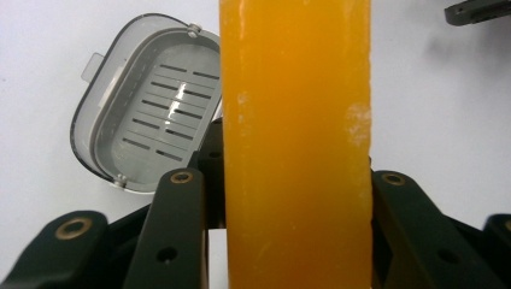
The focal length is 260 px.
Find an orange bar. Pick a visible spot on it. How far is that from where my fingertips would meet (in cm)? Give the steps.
Where the fingertips would meet: pixel (267, 133), depth ≈ 10.8 cm
Orange bar: pixel (295, 41), depth ≈ 6.6 cm
Forward = object depth - fingertip depth = 6.6 - 10.8 = -4.2 cm
Right of the fingertips ≈ 0.5 cm
Down from the fingertips ≈ -2.1 cm
Distance = sqrt(forward^2 + right^2 + down^2) = sqrt((-4.2)^2 + 0.5^2 + (-2.1)^2) = 4.7 cm
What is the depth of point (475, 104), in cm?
25.2
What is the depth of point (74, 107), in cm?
22.8
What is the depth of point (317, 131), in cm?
6.8
